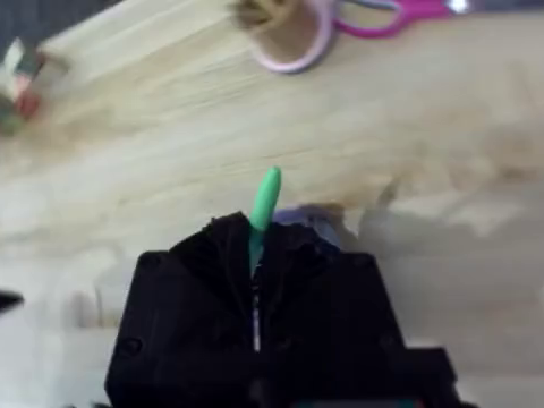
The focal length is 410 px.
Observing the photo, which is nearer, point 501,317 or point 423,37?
point 501,317

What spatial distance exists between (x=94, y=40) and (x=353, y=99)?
0.368 m

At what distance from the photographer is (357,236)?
1.192ft

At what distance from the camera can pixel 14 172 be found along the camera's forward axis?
22.91 inches

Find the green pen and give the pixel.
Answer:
(263, 210)

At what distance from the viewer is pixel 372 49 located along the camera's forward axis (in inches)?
14.66

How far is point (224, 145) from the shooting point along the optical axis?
43.2 cm

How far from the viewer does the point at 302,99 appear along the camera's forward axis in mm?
398

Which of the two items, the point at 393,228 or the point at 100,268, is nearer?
the point at 393,228

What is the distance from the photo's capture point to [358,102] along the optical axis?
37.4cm

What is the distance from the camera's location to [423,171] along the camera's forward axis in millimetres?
345

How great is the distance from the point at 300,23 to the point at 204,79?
0.142 m

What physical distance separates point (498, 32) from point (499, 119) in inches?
2.74

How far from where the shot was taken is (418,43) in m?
0.355

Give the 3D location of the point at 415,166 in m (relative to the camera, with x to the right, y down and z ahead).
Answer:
(0.118, -0.032, 0.348)

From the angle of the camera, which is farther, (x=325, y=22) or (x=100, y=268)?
(x=100, y=268)

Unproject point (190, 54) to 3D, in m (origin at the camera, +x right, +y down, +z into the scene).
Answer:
(-0.092, -0.169, 0.463)
